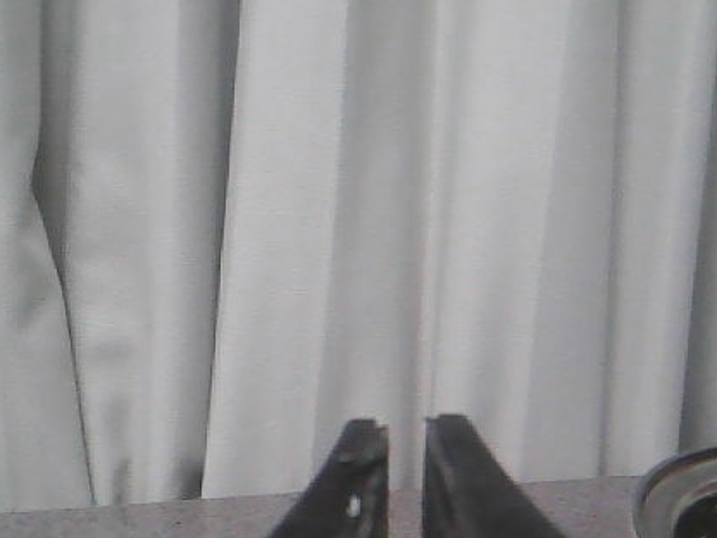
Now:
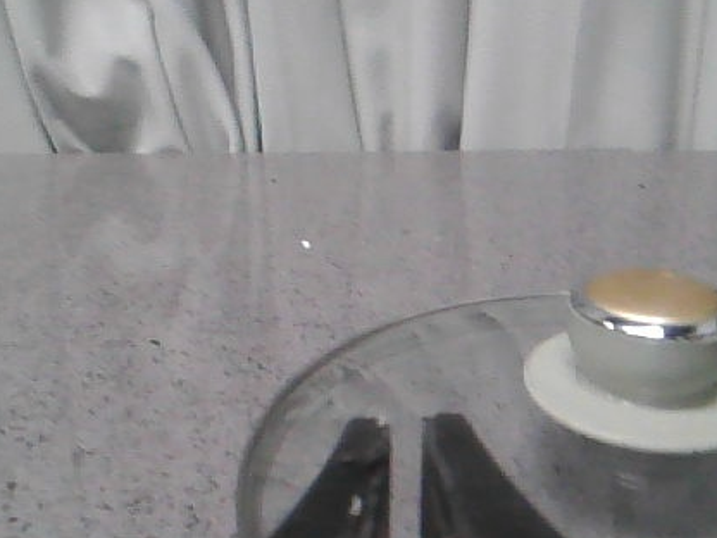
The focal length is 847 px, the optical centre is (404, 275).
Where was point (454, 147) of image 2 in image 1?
[195, 496]
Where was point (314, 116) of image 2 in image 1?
[41, 474]
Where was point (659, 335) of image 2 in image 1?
out of view
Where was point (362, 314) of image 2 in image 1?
out of view
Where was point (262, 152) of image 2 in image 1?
out of view
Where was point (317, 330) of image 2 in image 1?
out of view
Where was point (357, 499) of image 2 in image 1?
on the gripper
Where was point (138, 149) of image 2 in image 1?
out of view
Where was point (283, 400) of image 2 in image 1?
out of view
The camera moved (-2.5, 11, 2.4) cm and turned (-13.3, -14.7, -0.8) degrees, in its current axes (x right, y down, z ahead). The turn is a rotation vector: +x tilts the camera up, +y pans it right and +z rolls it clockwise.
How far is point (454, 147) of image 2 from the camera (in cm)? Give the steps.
In image 1: (195, 496)
Lens distortion: small
Without the rotation = (195, 496) rotated by (13.3, 14.7, 0.8) degrees = (419, 289)
Disparity in y = 289 − 147 = 142 px
Pixels from centre = 289 − 275 = 14 px
Depth = (focal length × move down − pixels from centre × move ahead) ÷ disparity = (847 × 11 − 14 × 2.4) ÷ 142 = (9317 − 33.6) ÷ 142 = 9283.4 ÷ 142 = 65.4 cm
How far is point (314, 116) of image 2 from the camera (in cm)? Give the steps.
In image 1: (41, 474)
Lens distortion: small
Without the rotation = (41, 474) rotated by (13.3, 14.7, 0.8) degrees = (283, 263)
Disparity in y = 263 − 116 = 147 px
Pixels from centre = 263 − 275 = -12 px
Depth = (focal length × move down − pixels from centre × move ahead) ÷ disparity = (847 × 11 − (-12) × 2.4) ÷ 147 = (9317 − (-28.8)) ÷ 147 = 9345.8 ÷ 147 = 63.6 cm
